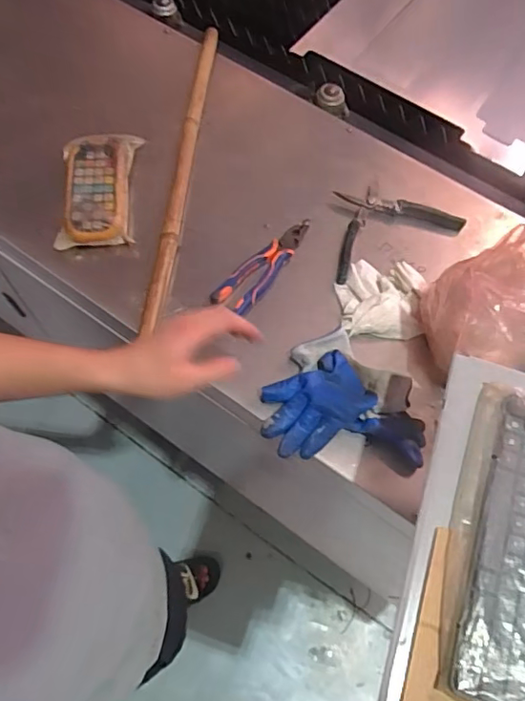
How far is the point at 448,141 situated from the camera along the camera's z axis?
0.896m

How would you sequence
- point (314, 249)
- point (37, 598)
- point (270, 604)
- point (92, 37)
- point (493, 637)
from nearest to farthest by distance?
point (37, 598) → point (493, 637) → point (314, 249) → point (92, 37) → point (270, 604)

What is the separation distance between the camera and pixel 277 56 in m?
0.981

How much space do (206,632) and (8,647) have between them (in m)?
1.206

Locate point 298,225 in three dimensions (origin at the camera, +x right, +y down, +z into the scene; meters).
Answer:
(0.053, -0.186, 0.803)

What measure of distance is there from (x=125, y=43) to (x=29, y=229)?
0.417 meters

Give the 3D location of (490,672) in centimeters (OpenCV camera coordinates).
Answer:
(19.0, 26.8, 44.9)

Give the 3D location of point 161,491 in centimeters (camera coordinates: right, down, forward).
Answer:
(-27.6, 38.6, 147.8)

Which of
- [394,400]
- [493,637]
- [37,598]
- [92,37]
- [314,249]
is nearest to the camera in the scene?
[37,598]

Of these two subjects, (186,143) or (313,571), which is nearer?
(186,143)

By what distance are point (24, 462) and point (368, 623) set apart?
1.183m

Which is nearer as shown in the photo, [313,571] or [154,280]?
[154,280]

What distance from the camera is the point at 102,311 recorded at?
775 millimetres

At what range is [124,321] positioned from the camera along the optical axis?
76.0cm

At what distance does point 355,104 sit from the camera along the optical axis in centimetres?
97.3

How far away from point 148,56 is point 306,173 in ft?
1.208

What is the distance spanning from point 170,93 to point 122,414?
0.867m

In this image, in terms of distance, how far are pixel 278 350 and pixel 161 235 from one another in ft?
0.774

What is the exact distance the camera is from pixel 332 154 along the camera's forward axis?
87.7 centimetres

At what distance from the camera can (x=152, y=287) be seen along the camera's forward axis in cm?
73.8

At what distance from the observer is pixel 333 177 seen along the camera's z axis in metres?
0.852

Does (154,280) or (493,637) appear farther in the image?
(154,280)

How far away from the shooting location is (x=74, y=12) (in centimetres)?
96.4
